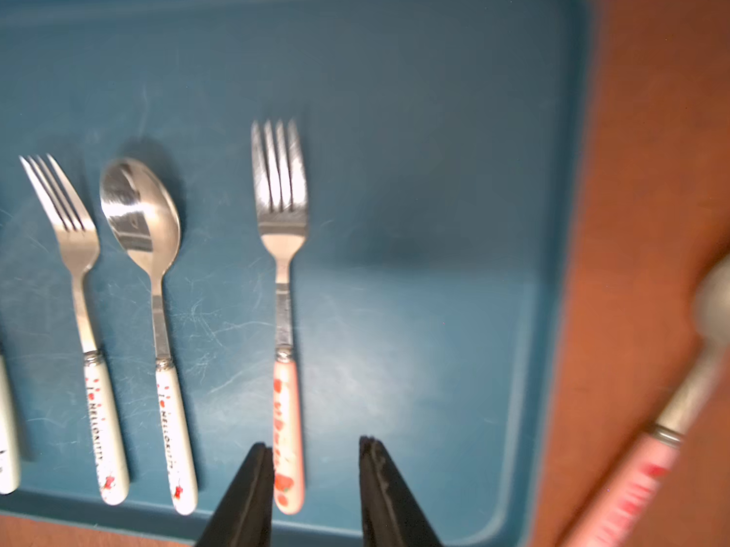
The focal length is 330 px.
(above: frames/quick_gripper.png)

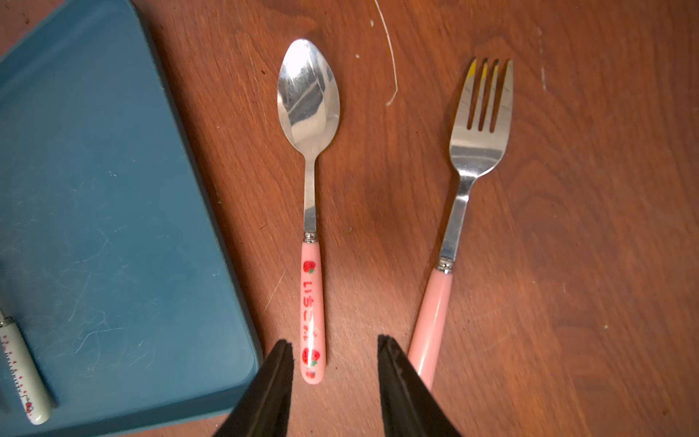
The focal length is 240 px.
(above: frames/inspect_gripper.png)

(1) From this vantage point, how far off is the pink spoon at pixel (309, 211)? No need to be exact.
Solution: 139 mm
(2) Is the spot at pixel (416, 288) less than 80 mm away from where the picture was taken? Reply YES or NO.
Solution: NO
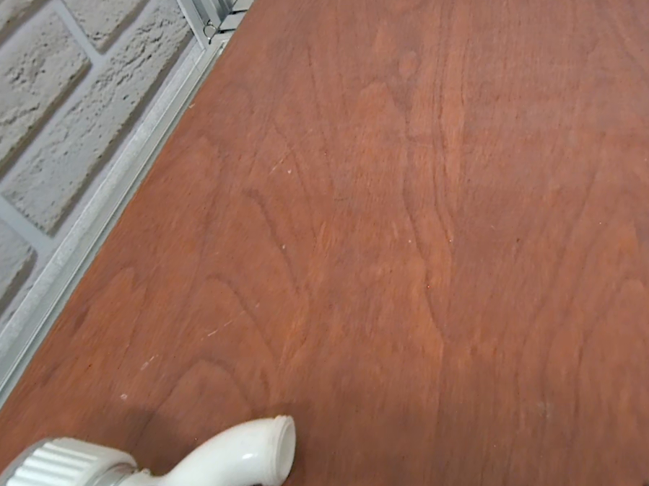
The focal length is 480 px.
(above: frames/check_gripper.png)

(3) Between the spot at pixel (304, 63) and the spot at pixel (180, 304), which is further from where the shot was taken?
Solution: the spot at pixel (304, 63)
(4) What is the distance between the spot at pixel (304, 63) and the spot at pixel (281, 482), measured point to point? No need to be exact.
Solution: 287 mm
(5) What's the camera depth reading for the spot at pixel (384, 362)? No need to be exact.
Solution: 213 mm
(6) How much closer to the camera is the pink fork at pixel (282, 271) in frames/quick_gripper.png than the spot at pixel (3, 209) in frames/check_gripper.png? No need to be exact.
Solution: 176 mm
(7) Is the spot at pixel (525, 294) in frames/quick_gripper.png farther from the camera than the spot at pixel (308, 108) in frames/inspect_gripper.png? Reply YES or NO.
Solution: YES
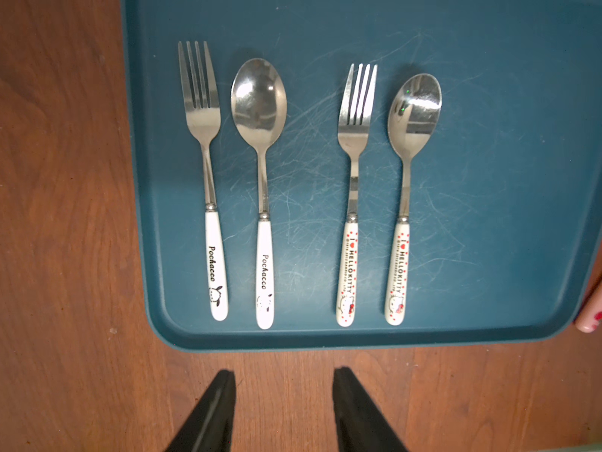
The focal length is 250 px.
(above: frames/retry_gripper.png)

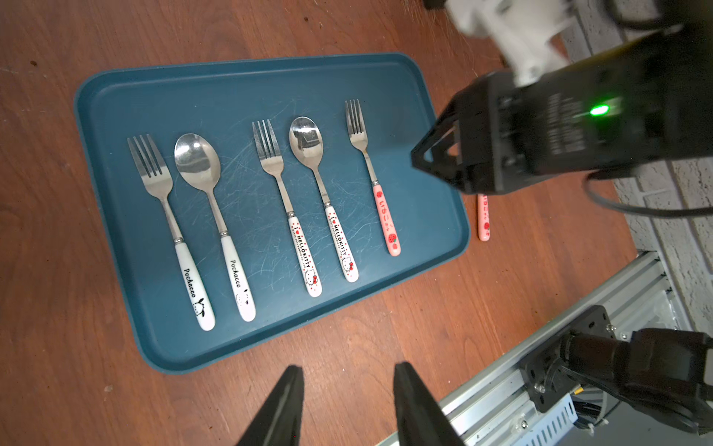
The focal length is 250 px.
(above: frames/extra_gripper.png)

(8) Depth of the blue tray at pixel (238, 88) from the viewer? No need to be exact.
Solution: 270 mm
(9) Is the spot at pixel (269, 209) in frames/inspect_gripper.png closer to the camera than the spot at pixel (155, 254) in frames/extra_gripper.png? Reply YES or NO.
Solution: YES
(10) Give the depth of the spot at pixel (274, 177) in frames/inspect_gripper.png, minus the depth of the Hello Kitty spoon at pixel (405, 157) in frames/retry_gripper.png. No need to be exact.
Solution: -50 mm
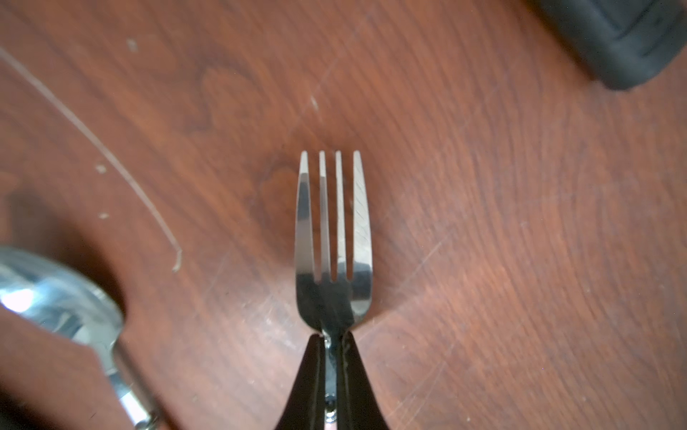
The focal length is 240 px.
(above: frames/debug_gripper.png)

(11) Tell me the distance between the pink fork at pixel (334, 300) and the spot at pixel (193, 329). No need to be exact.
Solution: 62 mm
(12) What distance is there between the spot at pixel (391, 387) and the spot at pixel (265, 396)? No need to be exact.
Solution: 58 mm
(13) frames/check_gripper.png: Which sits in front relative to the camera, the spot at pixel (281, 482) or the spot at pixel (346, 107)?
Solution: the spot at pixel (281, 482)
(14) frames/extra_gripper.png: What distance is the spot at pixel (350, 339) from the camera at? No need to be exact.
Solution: 278 mm
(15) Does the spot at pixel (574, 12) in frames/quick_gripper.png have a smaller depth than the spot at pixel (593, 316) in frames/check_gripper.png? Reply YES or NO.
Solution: YES
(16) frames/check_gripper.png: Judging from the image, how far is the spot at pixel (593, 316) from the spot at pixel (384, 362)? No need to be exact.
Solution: 92 mm
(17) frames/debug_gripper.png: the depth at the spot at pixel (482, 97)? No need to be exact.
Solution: 72 mm
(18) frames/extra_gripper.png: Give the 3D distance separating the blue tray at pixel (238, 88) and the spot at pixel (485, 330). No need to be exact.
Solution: 412 mm
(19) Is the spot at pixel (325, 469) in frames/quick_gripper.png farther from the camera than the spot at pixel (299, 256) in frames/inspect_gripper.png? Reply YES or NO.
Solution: YES
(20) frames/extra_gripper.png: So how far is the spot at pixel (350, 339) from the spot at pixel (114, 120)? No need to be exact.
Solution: 307 mm
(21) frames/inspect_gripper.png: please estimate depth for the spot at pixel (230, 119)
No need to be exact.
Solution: 150 mm
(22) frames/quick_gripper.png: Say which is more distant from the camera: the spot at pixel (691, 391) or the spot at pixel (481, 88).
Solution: the spot at pixel (691, 391)
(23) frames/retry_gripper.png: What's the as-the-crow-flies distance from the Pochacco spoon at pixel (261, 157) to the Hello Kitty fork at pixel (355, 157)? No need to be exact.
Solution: 70 mm
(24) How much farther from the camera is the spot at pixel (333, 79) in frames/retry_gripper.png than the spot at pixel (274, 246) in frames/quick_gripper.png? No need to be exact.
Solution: 29 mm
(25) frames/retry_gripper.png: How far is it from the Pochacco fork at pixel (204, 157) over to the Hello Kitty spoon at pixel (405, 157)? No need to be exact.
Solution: 148 mm
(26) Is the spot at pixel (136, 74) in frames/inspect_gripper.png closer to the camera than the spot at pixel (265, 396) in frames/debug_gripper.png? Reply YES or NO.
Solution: NO
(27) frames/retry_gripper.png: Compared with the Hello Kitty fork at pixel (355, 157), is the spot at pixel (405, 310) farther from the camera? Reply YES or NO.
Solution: YES
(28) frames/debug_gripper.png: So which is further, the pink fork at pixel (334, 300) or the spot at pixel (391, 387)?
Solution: the spot at pixel (391, 387)
